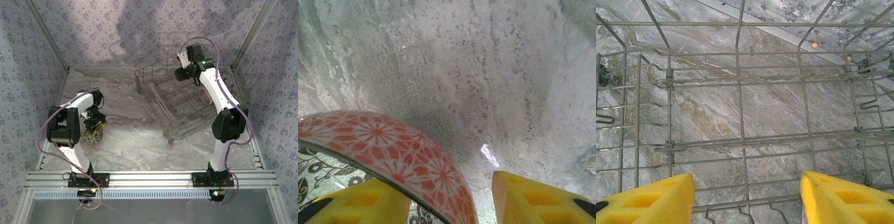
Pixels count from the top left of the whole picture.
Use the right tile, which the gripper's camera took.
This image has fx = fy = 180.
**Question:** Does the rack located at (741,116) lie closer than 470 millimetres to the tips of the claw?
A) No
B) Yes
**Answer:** B)

